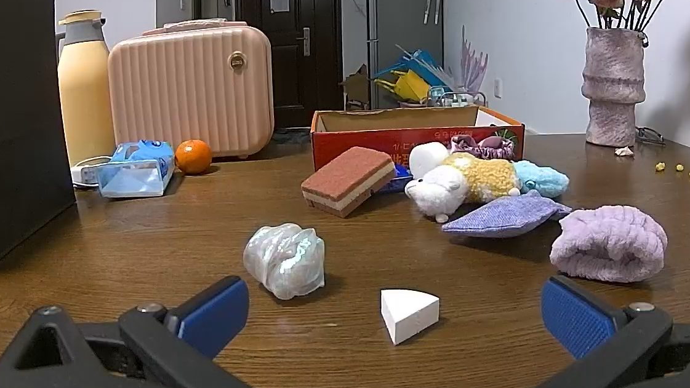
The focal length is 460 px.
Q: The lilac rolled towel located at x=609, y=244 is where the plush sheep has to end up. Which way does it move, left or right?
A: Right.
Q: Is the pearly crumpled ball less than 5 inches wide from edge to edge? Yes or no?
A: Yes.
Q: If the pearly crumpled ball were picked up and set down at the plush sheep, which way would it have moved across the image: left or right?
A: Right.
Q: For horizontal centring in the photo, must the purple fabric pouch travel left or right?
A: Left.
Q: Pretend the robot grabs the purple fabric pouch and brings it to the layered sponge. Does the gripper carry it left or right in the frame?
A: Left.
